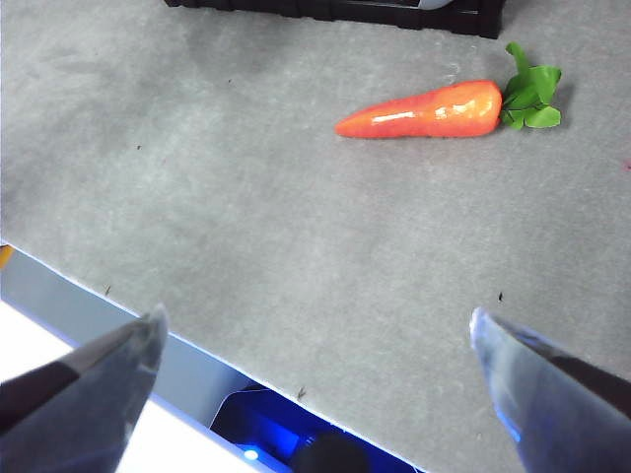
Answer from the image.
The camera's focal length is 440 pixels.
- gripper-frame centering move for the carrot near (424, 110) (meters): right by 0.082 / up by 0.036
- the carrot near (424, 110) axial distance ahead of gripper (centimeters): 25.4
